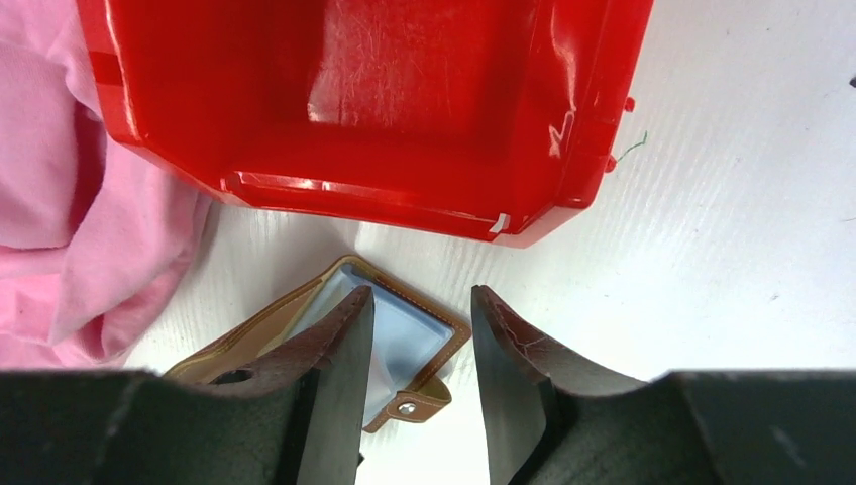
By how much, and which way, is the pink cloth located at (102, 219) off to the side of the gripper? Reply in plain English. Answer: Should be 113 mm to the left.
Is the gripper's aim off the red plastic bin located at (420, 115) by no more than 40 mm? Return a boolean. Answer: True
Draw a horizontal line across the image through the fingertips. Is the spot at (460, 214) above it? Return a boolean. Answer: True.
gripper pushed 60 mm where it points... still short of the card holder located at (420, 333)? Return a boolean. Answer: False
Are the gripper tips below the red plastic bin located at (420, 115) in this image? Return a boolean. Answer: True.
